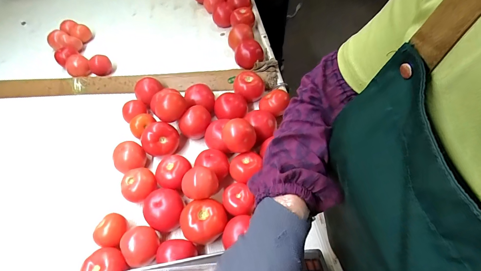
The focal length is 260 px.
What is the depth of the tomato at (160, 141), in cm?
58.1
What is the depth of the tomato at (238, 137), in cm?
52.8
